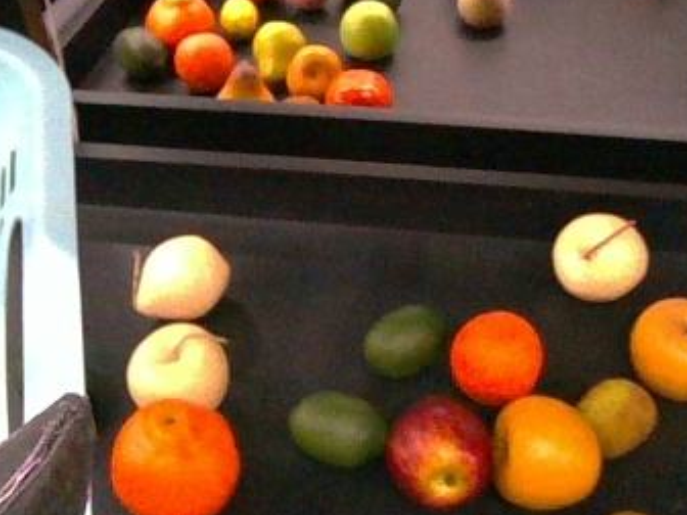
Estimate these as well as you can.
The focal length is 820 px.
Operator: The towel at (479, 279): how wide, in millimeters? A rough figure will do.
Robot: I can't see the towel here.
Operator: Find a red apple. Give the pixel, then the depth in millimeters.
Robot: (438, 450), 610 millimeters
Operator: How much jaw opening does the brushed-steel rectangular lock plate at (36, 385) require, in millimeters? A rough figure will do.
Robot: I don't see a brushed-steel rectangular lock plate.
